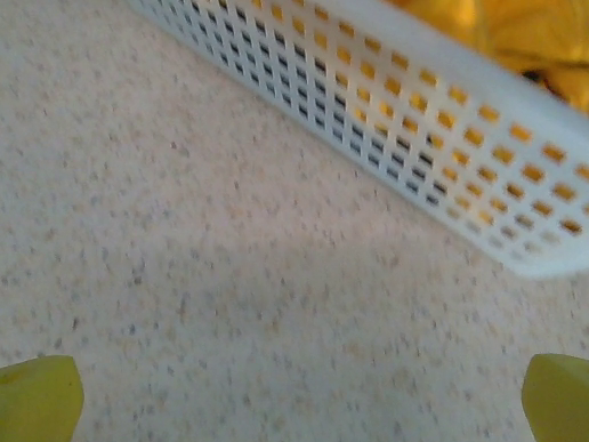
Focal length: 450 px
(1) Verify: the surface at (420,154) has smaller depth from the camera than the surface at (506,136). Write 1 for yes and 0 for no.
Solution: 0
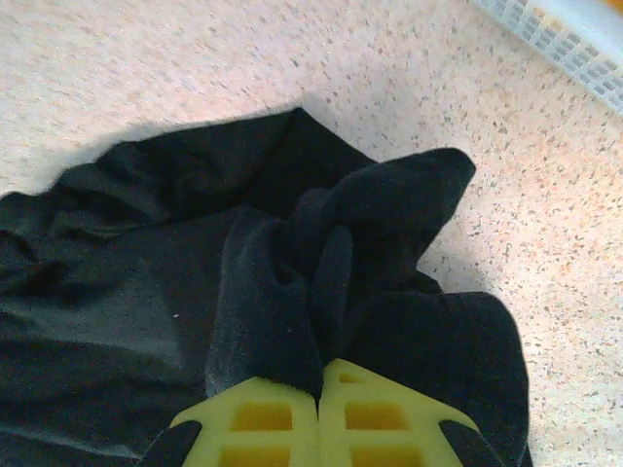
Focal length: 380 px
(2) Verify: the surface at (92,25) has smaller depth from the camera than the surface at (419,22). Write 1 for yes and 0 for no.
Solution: 0
